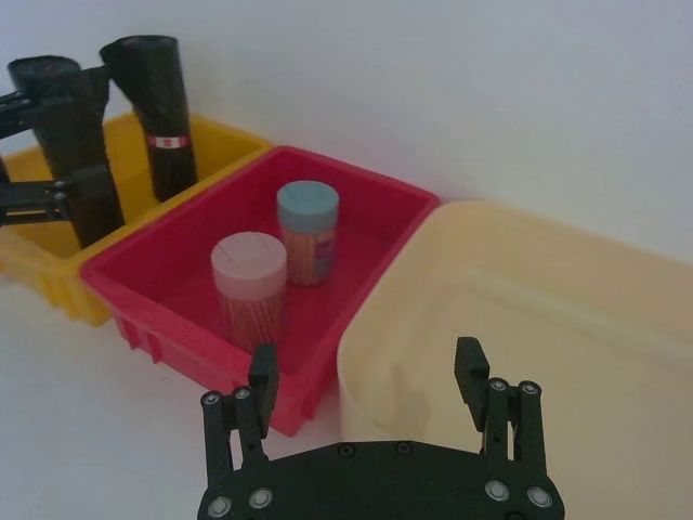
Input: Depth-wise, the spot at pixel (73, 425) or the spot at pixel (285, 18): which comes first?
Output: The spot at pixel (73, 425)
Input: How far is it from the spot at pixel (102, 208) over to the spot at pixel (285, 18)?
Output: Around 0.229 metres
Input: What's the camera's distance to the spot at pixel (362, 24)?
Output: Around 0.348 metres
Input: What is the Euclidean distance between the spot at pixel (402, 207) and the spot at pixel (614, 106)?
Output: Around 0.178 metres
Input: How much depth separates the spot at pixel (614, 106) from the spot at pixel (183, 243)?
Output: Around 0.057 metres
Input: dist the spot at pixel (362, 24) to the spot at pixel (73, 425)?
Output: Around 0.365 metres
